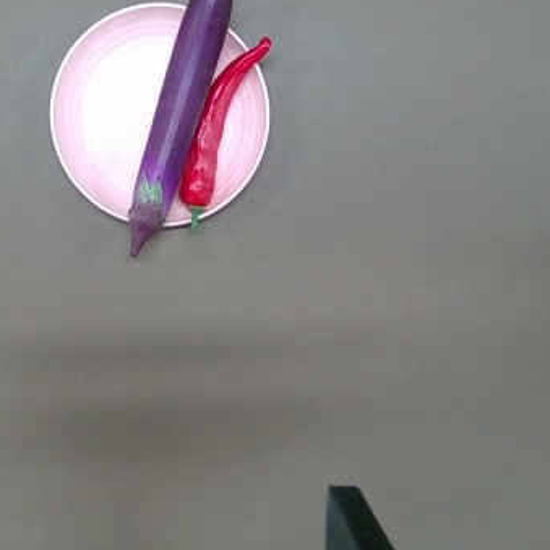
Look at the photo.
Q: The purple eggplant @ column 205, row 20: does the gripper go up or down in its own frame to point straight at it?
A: Up
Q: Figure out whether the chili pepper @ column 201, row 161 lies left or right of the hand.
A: Right
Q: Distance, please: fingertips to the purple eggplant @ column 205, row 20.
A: Approximately 443 millimeters
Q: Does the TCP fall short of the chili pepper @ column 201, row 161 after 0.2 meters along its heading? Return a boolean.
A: True
